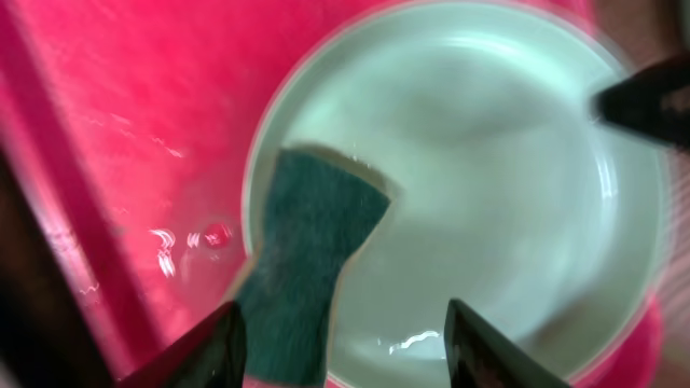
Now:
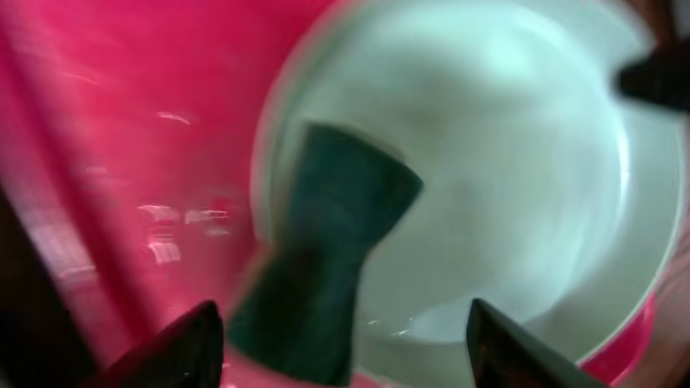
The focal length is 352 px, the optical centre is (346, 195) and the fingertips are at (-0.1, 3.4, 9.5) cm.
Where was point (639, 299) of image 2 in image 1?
[629, 314]
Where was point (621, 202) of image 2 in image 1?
[607, 219]
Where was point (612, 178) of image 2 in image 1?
[596, 197]
